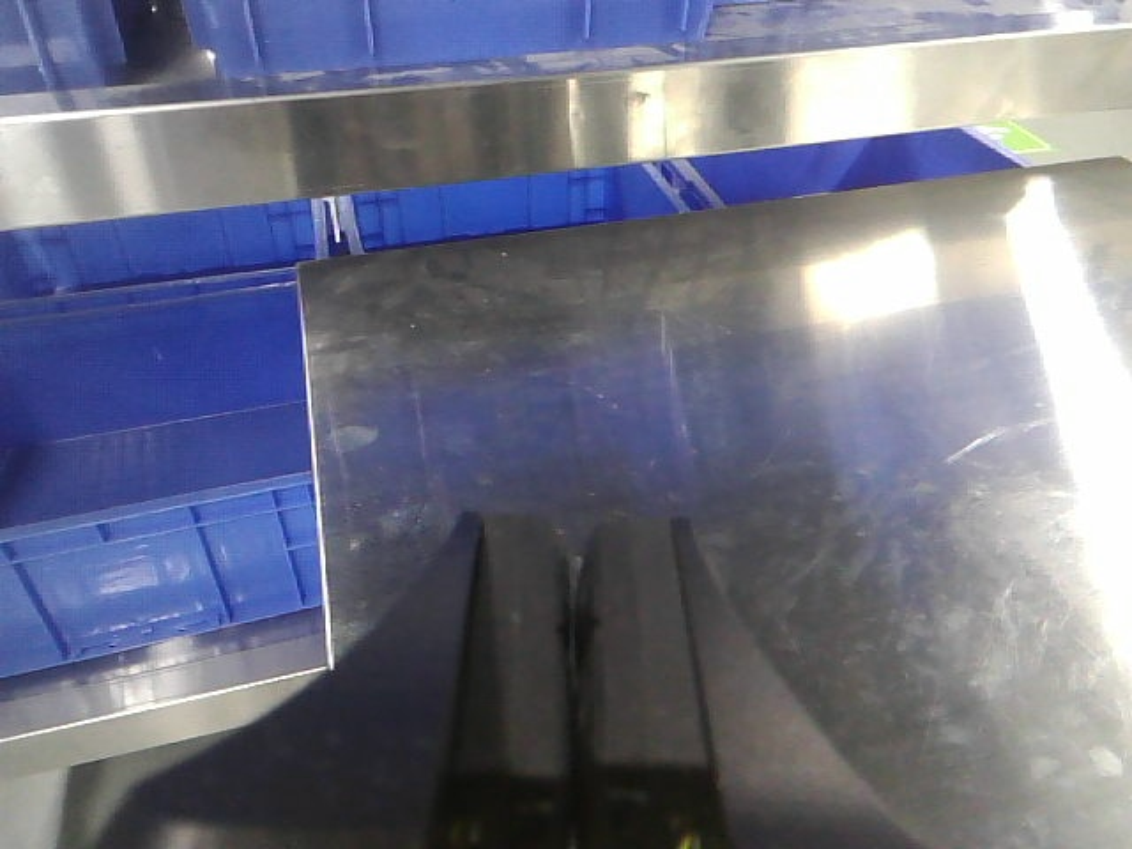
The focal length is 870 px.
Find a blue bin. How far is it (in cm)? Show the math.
Position in the image: (257, 36)
Opposite edges: (195, 38), (694, 38)
Size in pixels = 694 - 195 = 499 px
Actual size: about 27.4 cm
Distance from the camera = focal length * actual size / size in pixels = 870 * 27.4 / 499 = 47.8 cm
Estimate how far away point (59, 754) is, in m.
0.773
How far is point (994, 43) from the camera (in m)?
0.493
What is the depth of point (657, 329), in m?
0.489
